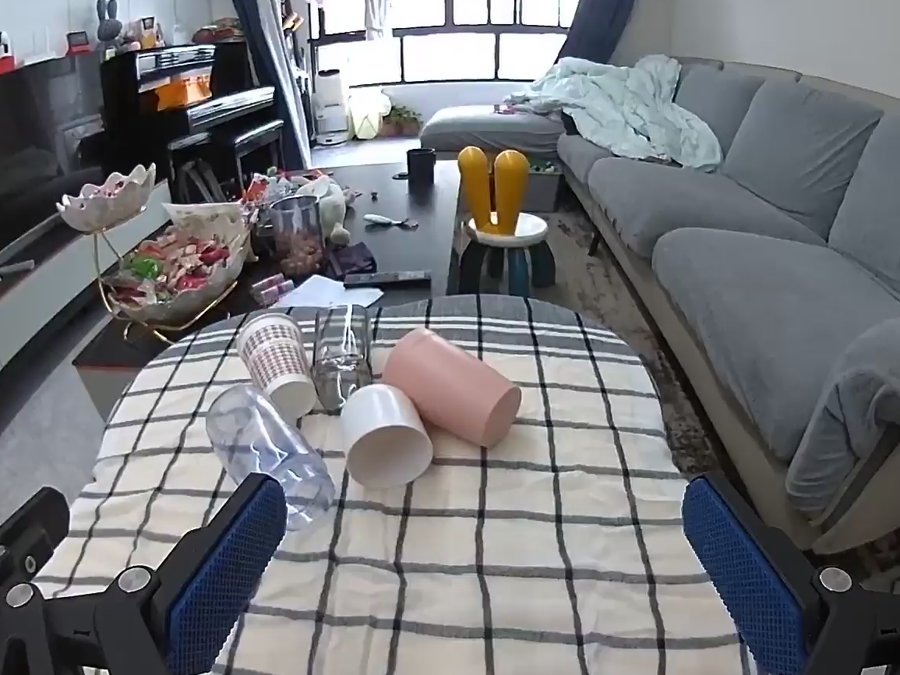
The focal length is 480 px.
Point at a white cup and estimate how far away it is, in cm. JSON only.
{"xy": [388, 445], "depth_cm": 34.8}
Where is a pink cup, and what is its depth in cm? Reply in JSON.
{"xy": [457, 393], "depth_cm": 38.7}
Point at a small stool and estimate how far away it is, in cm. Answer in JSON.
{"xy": [531, 231], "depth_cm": 147.3}
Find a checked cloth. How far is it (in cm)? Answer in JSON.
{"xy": [513, 632], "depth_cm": 26.6}
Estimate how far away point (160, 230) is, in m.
1.91
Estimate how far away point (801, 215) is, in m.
1.26
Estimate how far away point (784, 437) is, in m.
0.61
